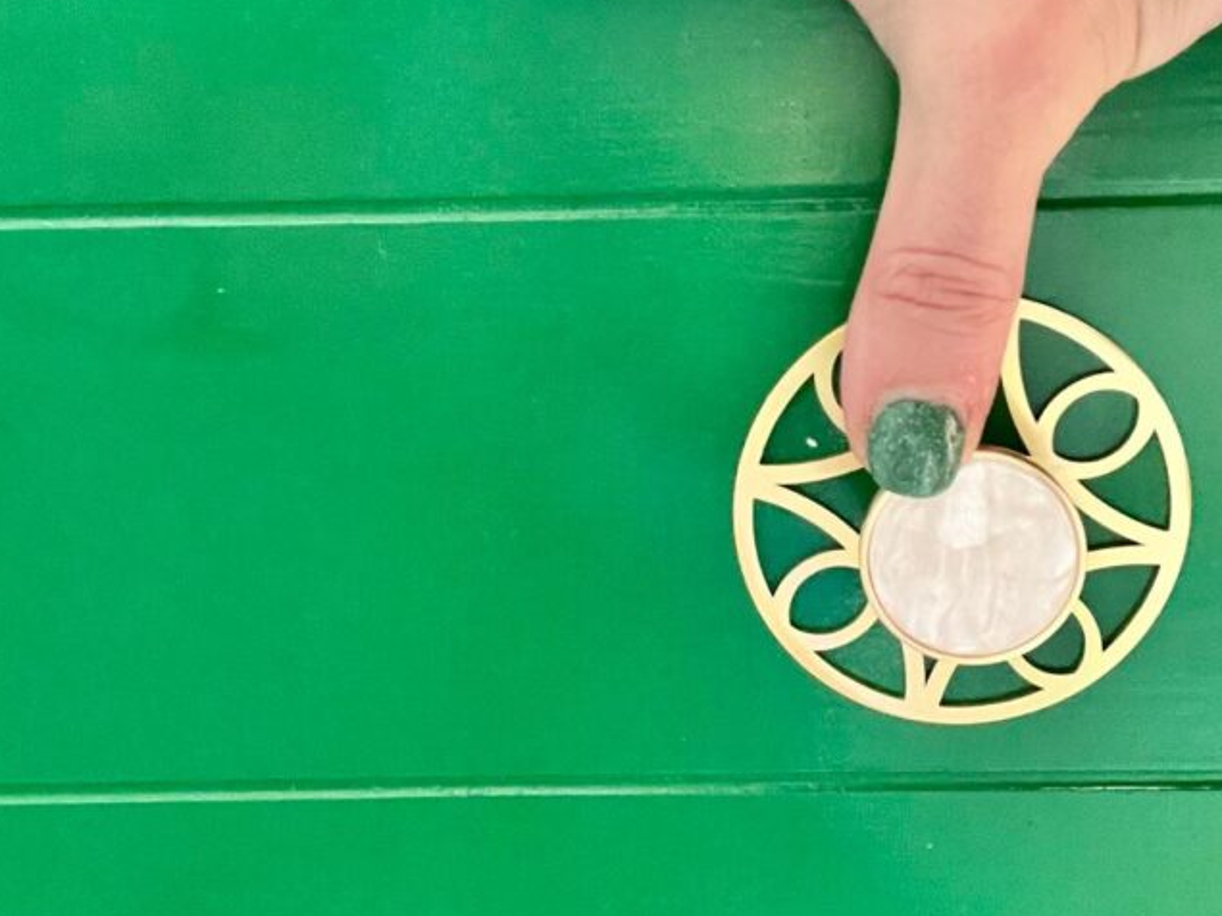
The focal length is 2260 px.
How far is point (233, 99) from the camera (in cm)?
30.2
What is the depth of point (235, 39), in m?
0.301
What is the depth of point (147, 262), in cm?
30.8
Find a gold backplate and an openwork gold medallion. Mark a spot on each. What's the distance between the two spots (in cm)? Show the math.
Gold backplate: at (1038, 439), depth ≈ 30.2 cm
Openwork gold medallion: at (1051, 555), depth ≈ 30.1 cm
Difference across the image ≈ 1.6 cm
Depth difference = 30.2 − 30.1 = 0.1 cm
Distance = √(difference across the image² + depth difference²) = √(1.6² + 0.1²) = 1.6 cm
